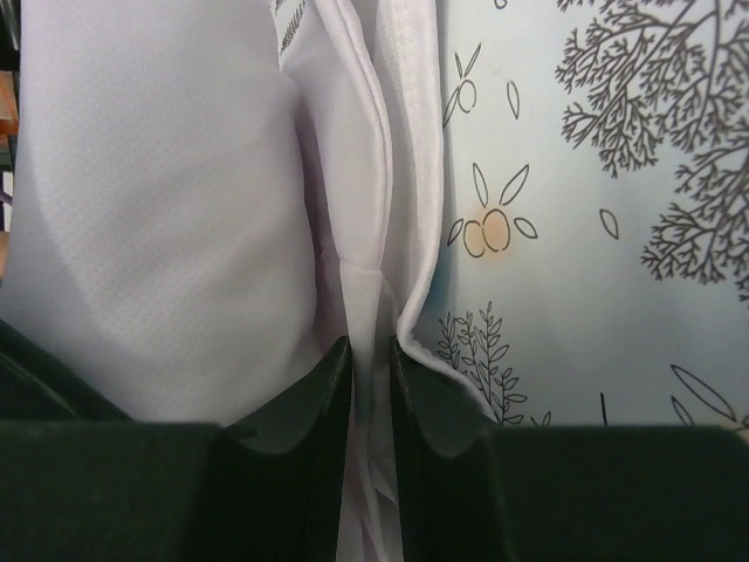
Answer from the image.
<question>In which lateral direction, left or right, does the white fabric seen at (159, 269) sit relative to the gripper?
A. left
B. right</question>
<answer>A</answer>
<question>How far away from the viewer does the white fabric seen at (159, 269) sit?
A. 9.5 centimeters
B. 4.9 centimeters</question>
<answer>A</answer>
